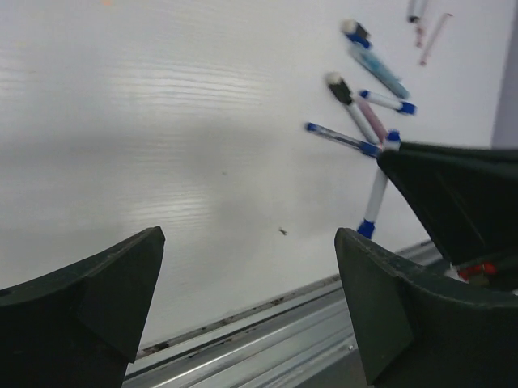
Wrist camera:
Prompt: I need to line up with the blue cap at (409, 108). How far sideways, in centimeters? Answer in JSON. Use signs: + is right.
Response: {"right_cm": 19.2}

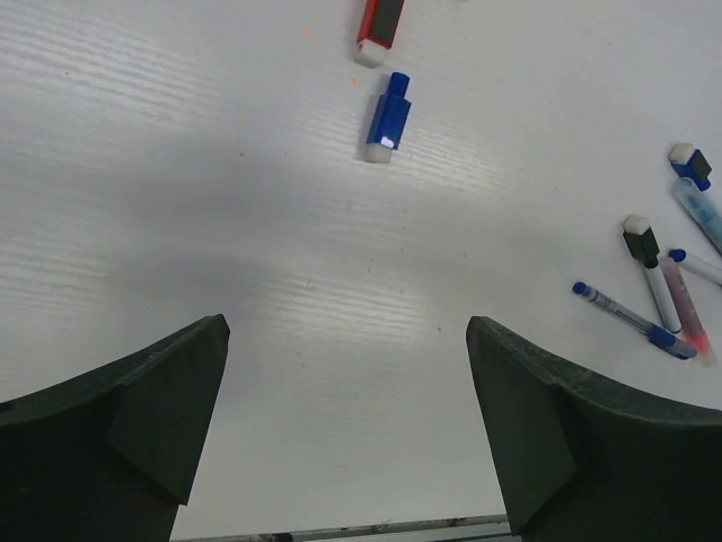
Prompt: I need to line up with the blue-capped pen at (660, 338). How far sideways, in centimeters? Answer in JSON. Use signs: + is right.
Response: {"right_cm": 22.3}

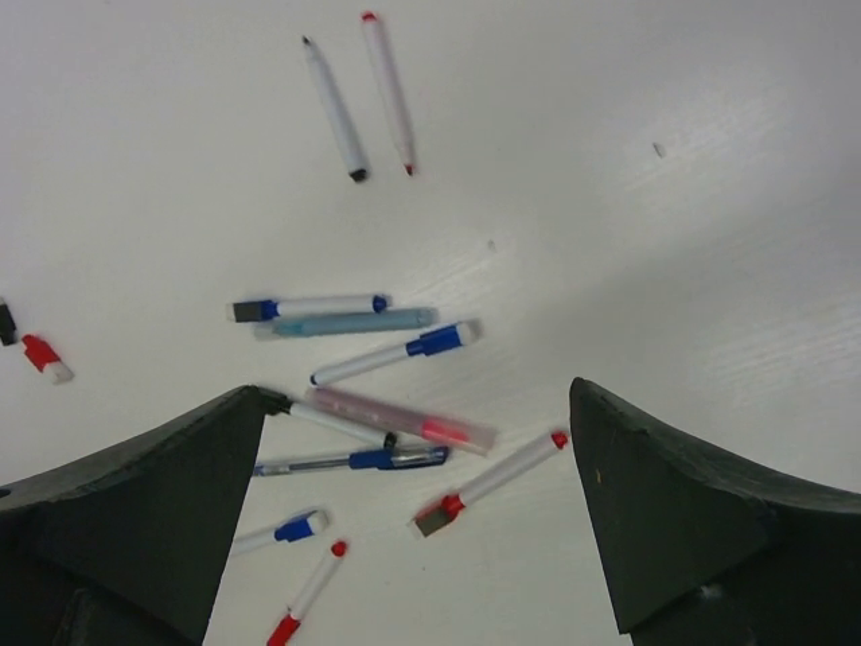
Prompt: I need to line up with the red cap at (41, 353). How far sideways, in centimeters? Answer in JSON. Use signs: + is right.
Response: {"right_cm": -30.4}

